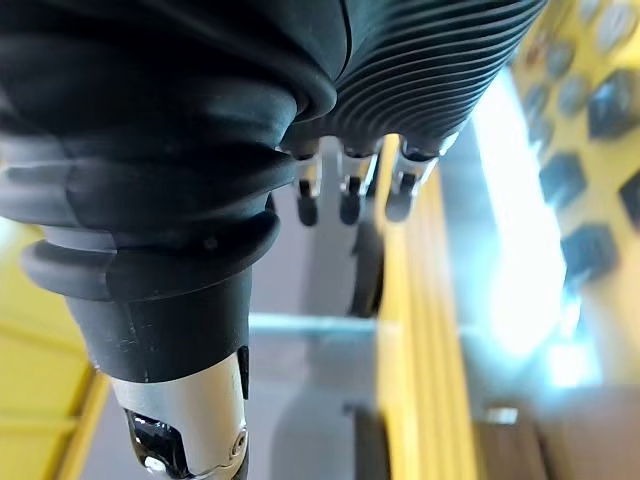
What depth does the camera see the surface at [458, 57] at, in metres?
0.077 metres
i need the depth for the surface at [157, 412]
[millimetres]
74 millimetres
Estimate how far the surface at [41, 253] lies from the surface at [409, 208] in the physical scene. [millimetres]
167 millimetres
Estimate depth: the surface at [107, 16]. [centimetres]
4.0 centimetres
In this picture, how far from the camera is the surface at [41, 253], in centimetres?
6.1 centimetres
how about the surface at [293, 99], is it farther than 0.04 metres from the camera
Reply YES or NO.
YES
